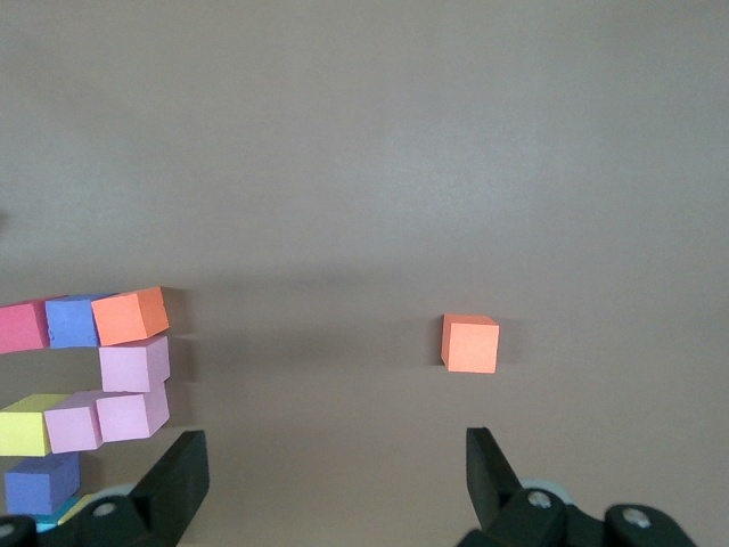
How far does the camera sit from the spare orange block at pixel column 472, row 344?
21.5 inches

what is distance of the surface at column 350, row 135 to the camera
22.7 inches

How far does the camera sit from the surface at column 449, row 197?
22.9 inches

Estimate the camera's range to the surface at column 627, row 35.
21.7 inches

